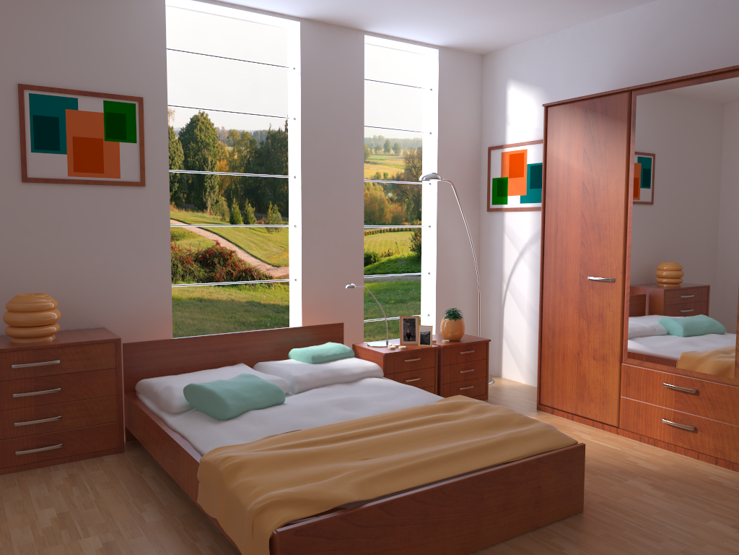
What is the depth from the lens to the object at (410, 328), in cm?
425.2
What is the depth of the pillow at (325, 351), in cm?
397.1
